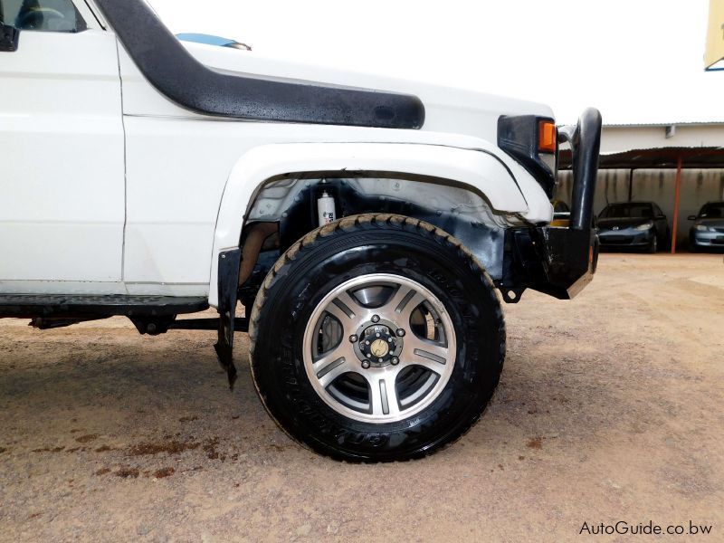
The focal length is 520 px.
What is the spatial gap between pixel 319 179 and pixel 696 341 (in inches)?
141

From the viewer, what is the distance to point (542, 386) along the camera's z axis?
3.21 meters

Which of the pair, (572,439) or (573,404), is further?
(573,404)

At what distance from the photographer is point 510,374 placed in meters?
3.47

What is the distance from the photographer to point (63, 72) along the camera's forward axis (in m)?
2.05

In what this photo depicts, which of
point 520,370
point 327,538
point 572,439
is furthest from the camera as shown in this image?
point 520,370

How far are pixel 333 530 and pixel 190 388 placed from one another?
1708 mm

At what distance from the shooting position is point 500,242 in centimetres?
272

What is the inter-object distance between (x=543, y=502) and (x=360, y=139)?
1.57 m

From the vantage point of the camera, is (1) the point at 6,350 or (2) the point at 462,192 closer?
(2) the point at 462,192

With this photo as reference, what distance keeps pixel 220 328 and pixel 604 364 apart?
275 cm

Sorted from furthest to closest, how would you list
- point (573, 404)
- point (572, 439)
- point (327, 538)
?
point (573, 404)
point (572, 439)
point (327, 538)

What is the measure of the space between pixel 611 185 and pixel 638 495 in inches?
889

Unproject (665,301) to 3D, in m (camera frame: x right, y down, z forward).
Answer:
(3.58, 0.36, 6.17)

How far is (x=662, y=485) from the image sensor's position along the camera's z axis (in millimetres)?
2029

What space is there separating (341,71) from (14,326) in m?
4.07

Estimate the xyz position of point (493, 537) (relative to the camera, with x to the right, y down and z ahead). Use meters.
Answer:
(0.43, 0.87, 1.71)

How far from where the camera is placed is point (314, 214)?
8.45ft

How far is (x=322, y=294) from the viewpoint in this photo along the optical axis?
210 centimetres

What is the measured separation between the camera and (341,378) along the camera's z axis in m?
2.51

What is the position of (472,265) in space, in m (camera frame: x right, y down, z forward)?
(0.46, -0.02, 2.17)

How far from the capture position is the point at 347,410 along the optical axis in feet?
7.07
